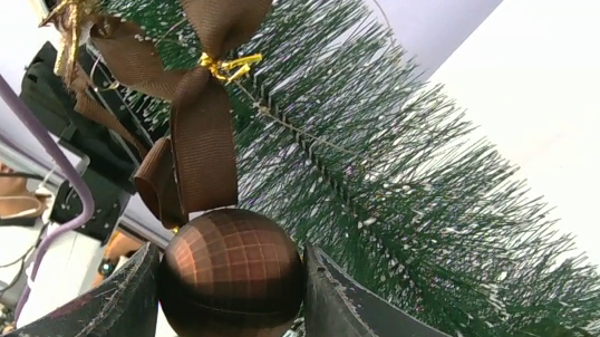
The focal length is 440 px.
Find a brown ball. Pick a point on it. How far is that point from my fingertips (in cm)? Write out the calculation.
Where the fingertips would meet: pixel (235, 255), depth ≈ 14.9 cm
Brown ball: pixel (232, 275), depth ≈ 12.4 cm
Ahead = object depth - fingertip depth = 12.4 - 14.9 = -2.5 cm
Right of the fingertips ≈ 0.0 cm
Down from the fingertips ≈ 0.2 cm
Straight-line distance = sqrt(ahead^2 + right^2 + down^2) = sqrt((-2.5)^2 + 0.0^2 + 0.2^2) = 2.5 cm
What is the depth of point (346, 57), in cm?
17.6
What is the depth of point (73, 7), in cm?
15.3
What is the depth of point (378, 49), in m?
0.175
